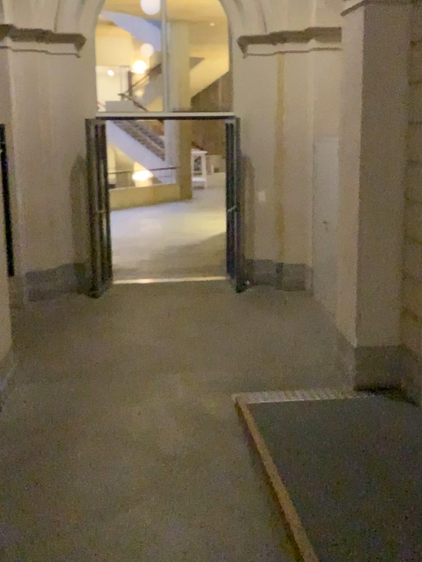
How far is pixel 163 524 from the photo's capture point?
12.4ft

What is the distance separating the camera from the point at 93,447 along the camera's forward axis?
15.1 ft

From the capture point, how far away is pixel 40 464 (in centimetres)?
440

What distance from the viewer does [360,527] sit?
3330 millimetres

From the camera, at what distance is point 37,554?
139 inches

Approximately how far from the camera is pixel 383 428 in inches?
184

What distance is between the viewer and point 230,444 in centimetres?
466

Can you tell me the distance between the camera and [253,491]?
409cm
